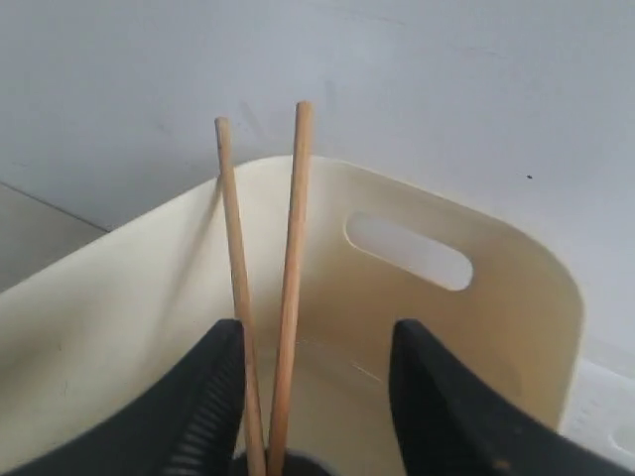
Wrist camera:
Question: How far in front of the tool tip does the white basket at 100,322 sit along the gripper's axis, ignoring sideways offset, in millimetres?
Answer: Roughly 84 mm.

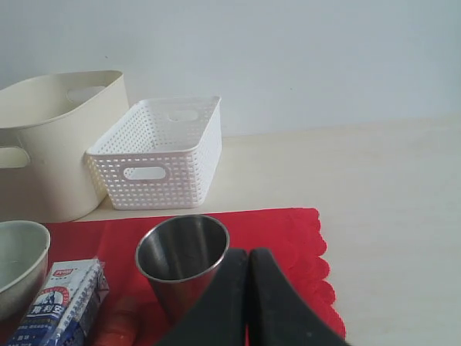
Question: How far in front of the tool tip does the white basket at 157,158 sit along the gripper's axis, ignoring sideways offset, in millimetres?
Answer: Roughly 338 mm.

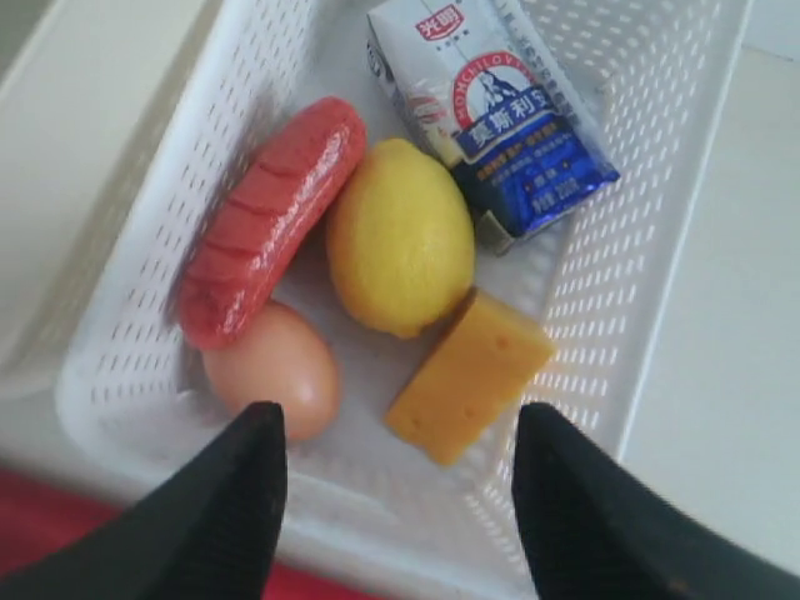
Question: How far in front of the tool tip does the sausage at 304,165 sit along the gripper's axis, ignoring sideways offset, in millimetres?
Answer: Roughly 101 mm.

